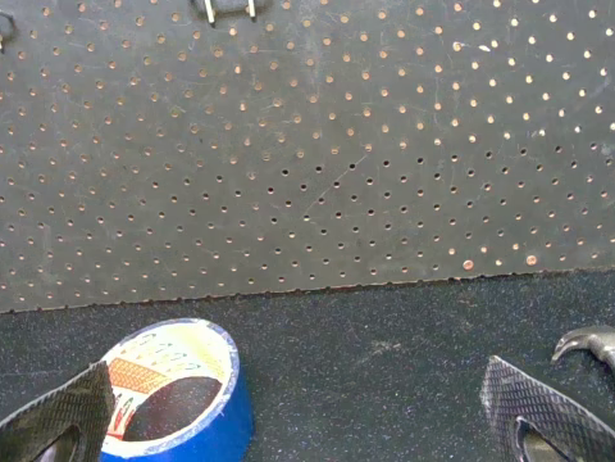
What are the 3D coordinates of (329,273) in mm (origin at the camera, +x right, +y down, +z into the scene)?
(18, 36, 352)

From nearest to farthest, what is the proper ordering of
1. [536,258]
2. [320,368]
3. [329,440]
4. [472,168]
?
[329,440] → [320,368] → [472,168] → [536,258]

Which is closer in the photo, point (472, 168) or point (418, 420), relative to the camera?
point (418, 420)

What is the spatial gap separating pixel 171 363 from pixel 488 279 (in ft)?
0.84

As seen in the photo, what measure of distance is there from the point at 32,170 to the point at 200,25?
176 mm

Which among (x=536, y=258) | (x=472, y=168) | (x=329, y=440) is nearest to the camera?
(x=329, y=440)

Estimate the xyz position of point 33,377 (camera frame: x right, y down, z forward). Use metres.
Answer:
(-0.201, 0.108, 0.300)

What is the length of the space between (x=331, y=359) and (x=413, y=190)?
0.14 m

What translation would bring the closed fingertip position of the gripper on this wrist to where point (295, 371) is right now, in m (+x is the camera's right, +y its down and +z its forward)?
(-0.006, 0.065, 0.187)

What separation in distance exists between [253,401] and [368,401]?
0.241 feet

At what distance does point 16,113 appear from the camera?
1.017 ft

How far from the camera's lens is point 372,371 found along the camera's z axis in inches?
11.03

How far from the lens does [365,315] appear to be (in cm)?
32.8

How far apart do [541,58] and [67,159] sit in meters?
0.35

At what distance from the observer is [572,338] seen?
277 millimetres

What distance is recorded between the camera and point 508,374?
8.9 centimetres

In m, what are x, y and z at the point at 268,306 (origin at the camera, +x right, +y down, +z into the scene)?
(-0.033, 0.062, 0.348)

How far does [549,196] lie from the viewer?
1.065ft

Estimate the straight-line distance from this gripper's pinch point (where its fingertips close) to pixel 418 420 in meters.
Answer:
0.18

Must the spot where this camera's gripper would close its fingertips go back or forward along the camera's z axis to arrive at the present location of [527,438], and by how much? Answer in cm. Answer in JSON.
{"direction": "back", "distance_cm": 1.8}

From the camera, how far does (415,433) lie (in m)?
0.24

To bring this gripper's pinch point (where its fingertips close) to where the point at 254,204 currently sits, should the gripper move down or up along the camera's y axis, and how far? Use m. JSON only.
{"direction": "up", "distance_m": 0.052}

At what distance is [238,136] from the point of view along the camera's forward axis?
0.31m

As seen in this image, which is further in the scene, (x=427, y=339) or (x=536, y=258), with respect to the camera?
(x=536, y=258)

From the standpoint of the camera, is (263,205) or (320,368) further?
(263,205)

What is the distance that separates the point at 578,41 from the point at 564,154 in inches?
3.00

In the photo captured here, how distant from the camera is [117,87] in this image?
0.30m
